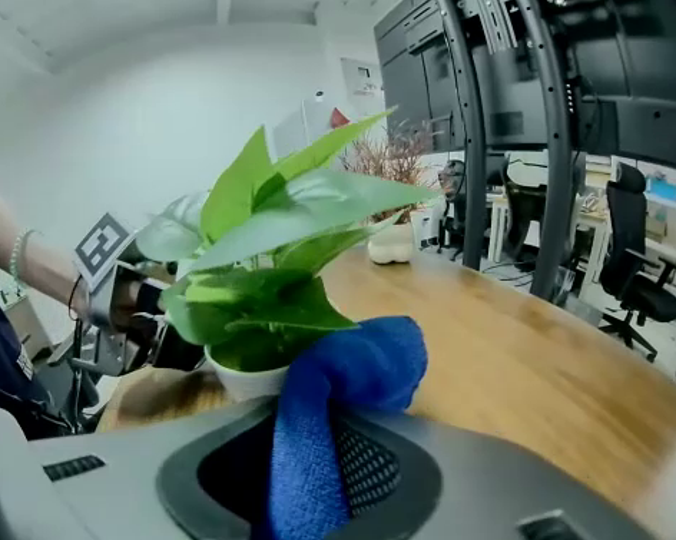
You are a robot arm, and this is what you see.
> What's the camera depth reading for the surface at column 204, row 112? Answer in a sentence.
Its depth is about 142.4 centimeters.
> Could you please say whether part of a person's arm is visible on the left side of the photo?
Yes, it is.
> Determine the distance from the blue cloth @ column 331, row 394 to the surface at column 460, row 217. Answer in a sentence.
I'd say 266.4 centimeters.
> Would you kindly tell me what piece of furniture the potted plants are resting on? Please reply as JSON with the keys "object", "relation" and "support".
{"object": "potted plants", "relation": "on", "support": "wooden table"}
> What's the camera depth reading for the surface at column 208, row 447? Answer in a sentence.
The depth is 4.7 centimeters.
> Please report the distance between the lens and the blue cloth @ column 331, row 394. Tell me briefly.
Somewhere near 9.4 centimeters.
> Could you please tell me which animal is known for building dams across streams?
The beaver
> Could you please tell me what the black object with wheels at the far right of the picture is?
It is a black office chair.
